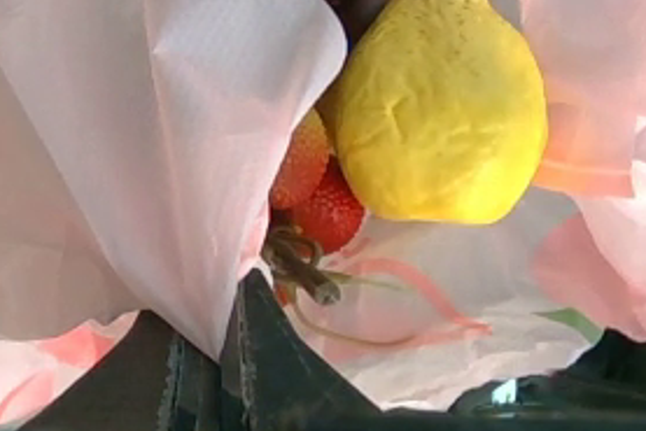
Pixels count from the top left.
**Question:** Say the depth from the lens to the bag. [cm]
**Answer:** In camera coordinates, the bag has a depth of 14.1 cm.

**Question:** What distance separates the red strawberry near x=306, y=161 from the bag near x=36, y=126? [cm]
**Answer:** The vector from the red strawberry near x=306, y=161 to the bag near x=36, y=126 has a length of 17.6 cm.

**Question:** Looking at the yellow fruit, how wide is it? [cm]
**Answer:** To fit around the yellow fruit, the fingers should spread 7.4 cm.

